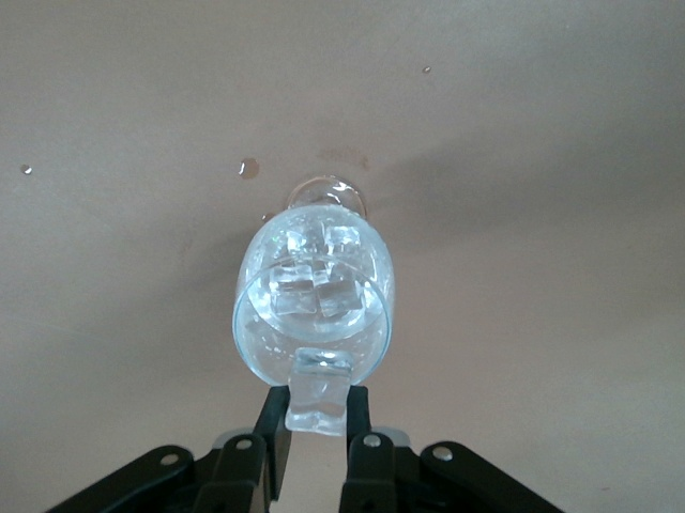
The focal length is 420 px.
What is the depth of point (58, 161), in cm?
33.2
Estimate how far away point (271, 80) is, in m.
0.31
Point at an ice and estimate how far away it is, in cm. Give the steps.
Position in the image: (319, 378)
Edges: (314, 431), (323, 350)
Size in the image = √((323 - 314)² + (431 - 350)²) = 81 px
Actual size ≈ 3.1 cm
Distance = focal length × actual size / size in the image = 420 × 3.1 / 81 = 16.1 cm
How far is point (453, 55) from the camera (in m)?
0.31
